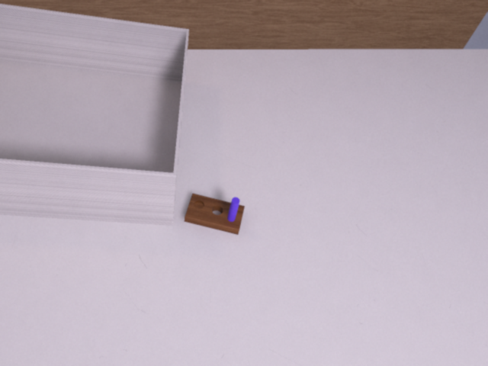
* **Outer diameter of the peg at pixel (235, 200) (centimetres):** 1.0
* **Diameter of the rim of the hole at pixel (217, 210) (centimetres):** 1.5
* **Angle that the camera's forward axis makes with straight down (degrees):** 40
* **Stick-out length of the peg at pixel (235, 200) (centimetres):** 3.9
